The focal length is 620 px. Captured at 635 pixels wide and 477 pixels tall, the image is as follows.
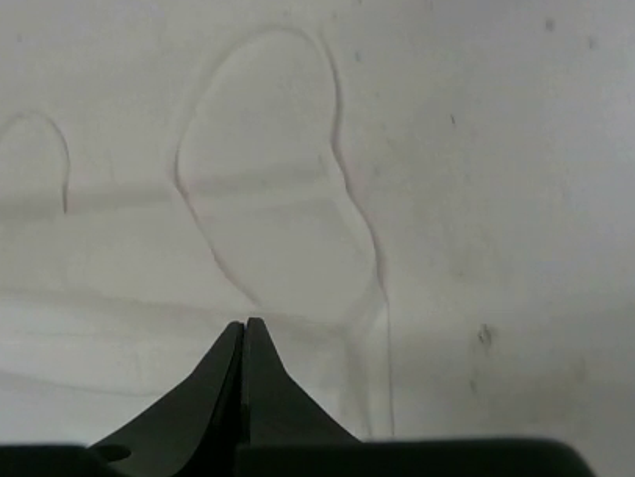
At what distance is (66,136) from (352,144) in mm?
198

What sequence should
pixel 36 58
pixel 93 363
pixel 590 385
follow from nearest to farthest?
pixel 590 385 < pixel 93 363 < pixel 36 58

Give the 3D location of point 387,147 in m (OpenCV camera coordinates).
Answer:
(0.027, -0.036, 0.247)

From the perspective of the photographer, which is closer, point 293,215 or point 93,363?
point 293,215

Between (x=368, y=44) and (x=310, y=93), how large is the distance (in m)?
0.032

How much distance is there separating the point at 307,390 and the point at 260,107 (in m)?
0.129

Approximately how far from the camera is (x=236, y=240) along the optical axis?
290mm

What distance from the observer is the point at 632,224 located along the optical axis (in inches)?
7.94

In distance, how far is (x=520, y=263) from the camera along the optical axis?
0.221 m

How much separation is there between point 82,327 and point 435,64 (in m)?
0.241

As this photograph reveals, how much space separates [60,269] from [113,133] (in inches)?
3.77

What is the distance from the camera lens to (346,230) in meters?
0.258

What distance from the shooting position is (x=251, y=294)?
11.29 inches

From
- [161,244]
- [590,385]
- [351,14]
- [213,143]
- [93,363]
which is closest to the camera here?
[590,385]

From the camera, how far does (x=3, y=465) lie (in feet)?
0.105

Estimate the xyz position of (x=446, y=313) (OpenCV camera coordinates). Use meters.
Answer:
(0.048, 0.028, 0.236)

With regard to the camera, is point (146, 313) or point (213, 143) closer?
point (213, 143)

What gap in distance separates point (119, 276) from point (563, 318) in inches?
9.10

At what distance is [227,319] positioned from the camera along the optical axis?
0.295 metres

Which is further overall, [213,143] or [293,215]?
[213,143]

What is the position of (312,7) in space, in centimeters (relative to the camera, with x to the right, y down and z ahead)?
(-0.3, -9.8, 26.3)

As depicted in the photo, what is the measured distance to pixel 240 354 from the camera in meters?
0.121

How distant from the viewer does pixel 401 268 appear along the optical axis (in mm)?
245
